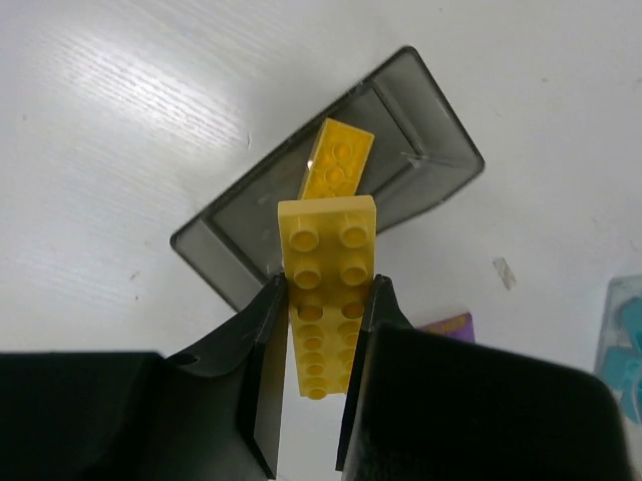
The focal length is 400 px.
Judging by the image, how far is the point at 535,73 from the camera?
27.1 cm

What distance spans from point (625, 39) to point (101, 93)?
351 millimetres

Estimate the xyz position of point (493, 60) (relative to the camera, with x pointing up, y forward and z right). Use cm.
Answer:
(12.4, 26.4, 11.6)

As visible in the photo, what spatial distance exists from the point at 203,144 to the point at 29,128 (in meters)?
0.102

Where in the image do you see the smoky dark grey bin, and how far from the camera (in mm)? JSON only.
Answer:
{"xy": [421, 110], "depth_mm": 231}

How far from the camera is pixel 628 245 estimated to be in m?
0.321

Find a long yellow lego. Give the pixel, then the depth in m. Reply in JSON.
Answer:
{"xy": [325, 281], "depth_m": 0.137}

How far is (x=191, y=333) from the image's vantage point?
0.286 m

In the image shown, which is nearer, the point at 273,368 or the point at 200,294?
the point at 273,368

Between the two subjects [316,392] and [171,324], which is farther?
[171,324]

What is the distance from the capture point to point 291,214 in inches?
5.04

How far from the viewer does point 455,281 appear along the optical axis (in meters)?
0.307

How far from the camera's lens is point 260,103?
0.250 meters

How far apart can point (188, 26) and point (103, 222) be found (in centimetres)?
13.4

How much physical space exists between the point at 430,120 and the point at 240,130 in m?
0.118

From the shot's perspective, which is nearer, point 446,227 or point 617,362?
point 446,227

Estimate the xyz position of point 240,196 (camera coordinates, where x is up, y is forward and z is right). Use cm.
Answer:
(3.2, 26.4, -5.4)

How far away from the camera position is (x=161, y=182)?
0.255 metres

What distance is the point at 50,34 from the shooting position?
0.733 ft
